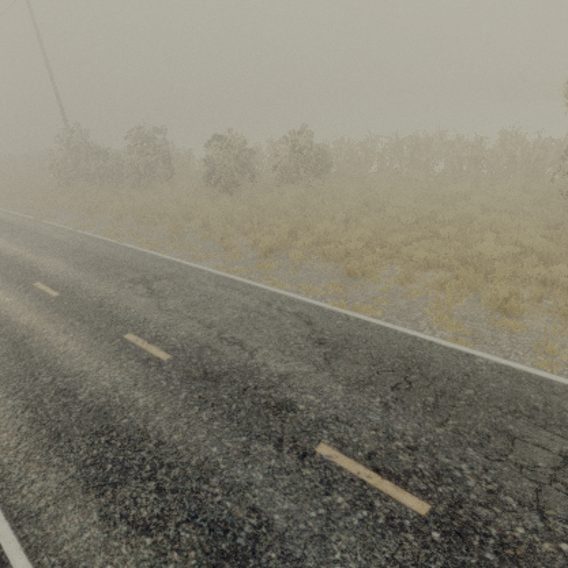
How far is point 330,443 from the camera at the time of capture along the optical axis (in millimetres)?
6177

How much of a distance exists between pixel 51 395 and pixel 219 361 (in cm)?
327

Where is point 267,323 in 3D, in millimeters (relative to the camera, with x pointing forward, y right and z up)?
(9816, -351, -925)

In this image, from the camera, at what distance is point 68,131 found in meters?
30.7

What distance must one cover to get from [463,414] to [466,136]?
102 ft

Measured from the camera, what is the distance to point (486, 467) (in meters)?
5.40

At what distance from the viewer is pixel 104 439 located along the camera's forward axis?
7015 mm

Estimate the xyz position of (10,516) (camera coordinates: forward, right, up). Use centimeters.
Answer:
(594, -382, -327)

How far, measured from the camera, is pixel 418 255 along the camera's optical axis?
11.9 m

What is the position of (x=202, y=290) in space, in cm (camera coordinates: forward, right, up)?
(1199, -220, -23)

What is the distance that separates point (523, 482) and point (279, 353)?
476 cm

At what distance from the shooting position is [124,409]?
7.63 metres

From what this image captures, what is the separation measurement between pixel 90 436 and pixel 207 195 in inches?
642

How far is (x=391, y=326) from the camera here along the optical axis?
9.15 metres

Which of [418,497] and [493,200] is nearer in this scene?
[418,497]

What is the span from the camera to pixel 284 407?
7.04 meters

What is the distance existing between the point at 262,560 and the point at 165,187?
2303 cm

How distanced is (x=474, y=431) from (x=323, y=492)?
7.90 feet

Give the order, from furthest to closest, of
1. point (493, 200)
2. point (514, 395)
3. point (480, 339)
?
point (493, 200) > point (480, 339) > point (514, 395)

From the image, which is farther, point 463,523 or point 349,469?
point 349,469

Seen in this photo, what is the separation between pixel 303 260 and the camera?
13.6 meters

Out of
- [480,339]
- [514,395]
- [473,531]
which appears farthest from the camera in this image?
[480,339]

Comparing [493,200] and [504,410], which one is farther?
[493,200]
